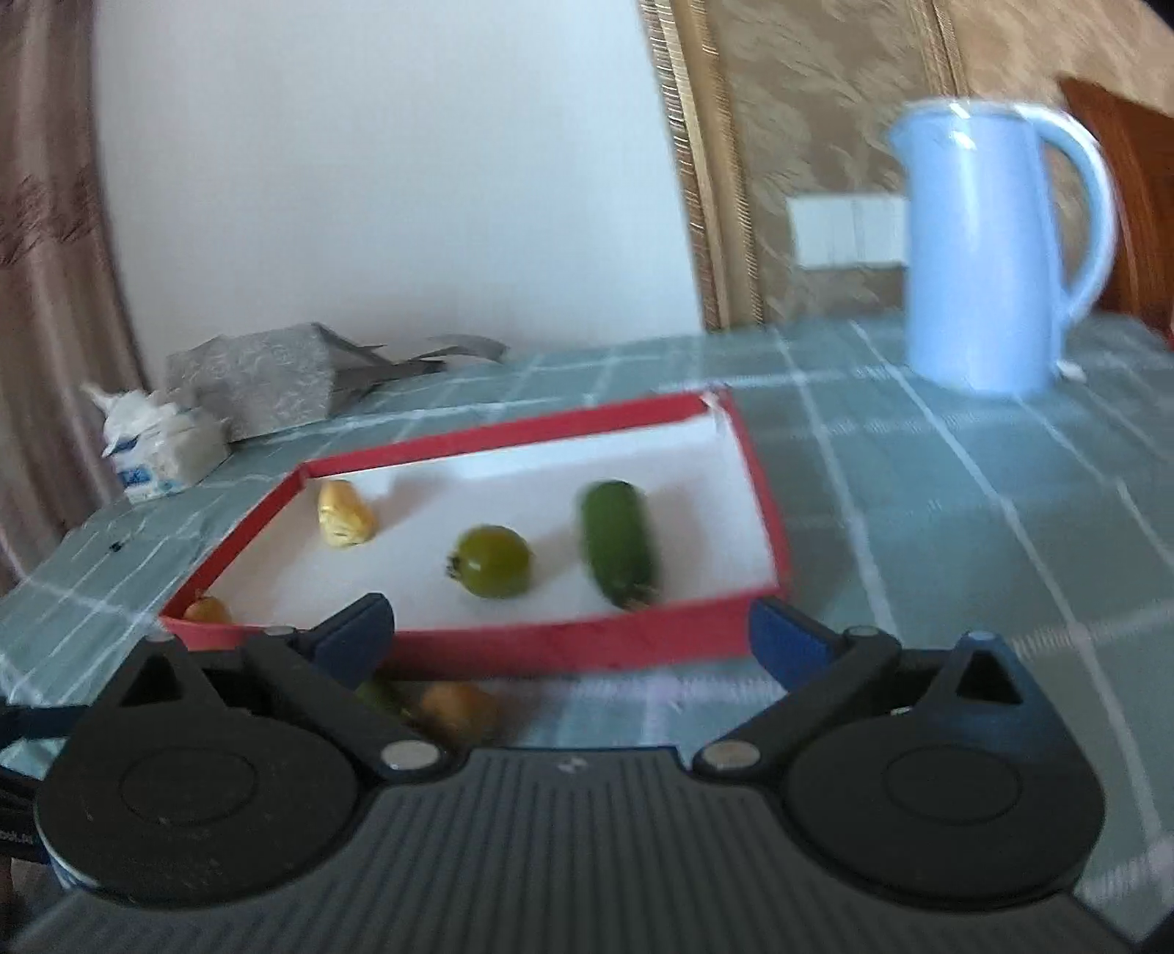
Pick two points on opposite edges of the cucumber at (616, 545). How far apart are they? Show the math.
Actual span ≈ 3.1 cm
Endpoints: (583, 553), (651, 538)
Span in the image = √((651 - 583)² + (553 - 538)²) = 70 px
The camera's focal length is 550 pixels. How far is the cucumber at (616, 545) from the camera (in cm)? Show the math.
Distance from the camera = focal length · actual span / span in the image = 550 · 3.1 / 70 = 24.4 cm
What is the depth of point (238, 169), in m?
0.775
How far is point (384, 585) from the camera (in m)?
0.283
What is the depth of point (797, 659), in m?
0.102
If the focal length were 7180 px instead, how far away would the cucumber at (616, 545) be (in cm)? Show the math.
Distance from the camera = focal length · actual span / span in the image = 7180 · 3.1 / 70 = 318.0 cm
